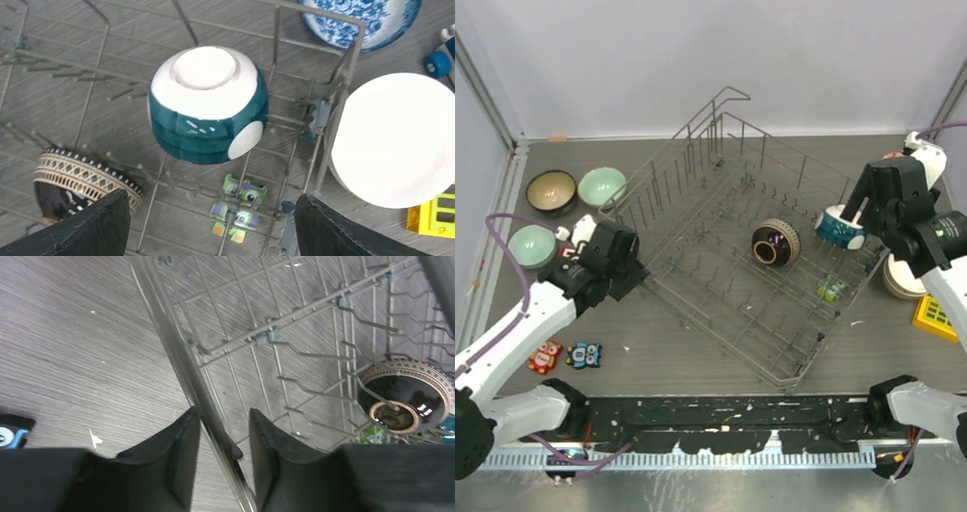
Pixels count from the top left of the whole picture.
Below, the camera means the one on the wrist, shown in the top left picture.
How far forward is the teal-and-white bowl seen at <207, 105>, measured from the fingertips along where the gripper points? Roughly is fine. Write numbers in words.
thirteen centimetres
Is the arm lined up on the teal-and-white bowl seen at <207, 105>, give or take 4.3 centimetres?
no
